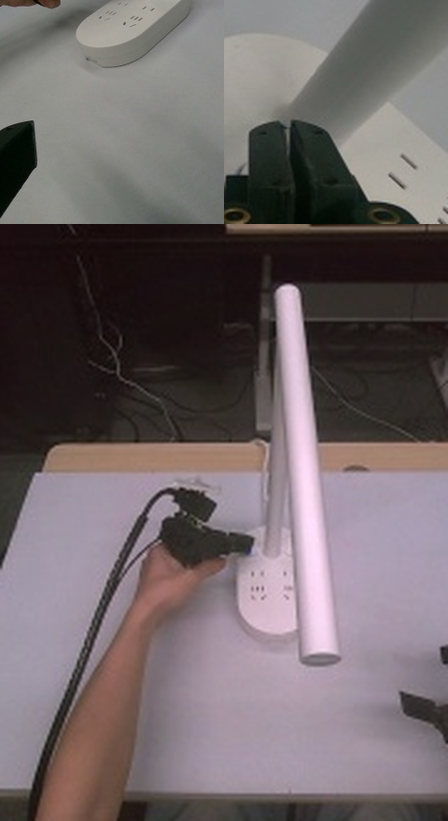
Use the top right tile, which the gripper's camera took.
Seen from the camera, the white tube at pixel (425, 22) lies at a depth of 9.3 centimetres.
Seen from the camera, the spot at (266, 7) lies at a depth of 22.1 centimetres.
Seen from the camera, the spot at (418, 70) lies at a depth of 10.6 centimetres.
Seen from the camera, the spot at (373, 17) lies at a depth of 9.8 centimetres.
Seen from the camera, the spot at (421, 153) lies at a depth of 16.9 centimetres.
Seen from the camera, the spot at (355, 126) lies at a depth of 10.4 centimetres.
